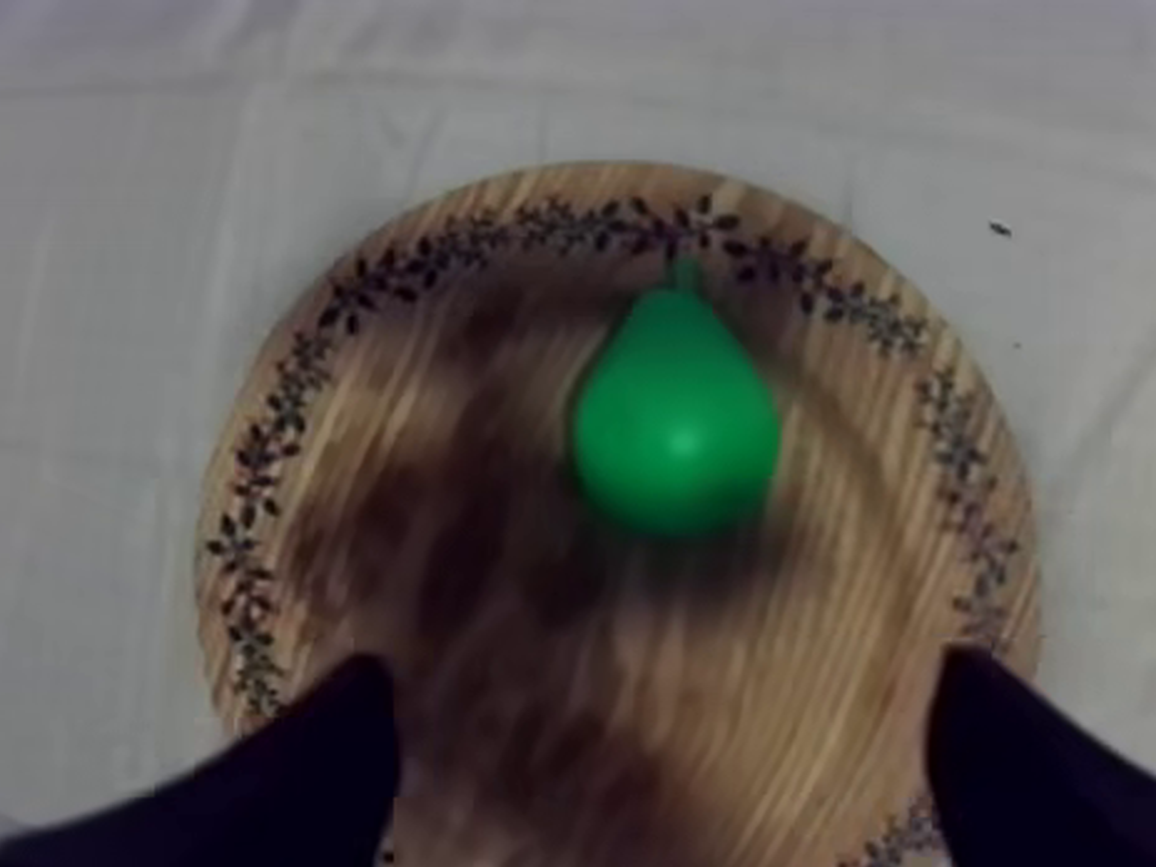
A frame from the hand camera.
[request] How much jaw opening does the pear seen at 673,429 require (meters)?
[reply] 0.062 m
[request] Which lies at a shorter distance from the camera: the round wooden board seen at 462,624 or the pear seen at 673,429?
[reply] The pear
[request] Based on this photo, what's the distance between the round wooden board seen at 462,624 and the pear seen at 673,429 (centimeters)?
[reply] 11.7 cm
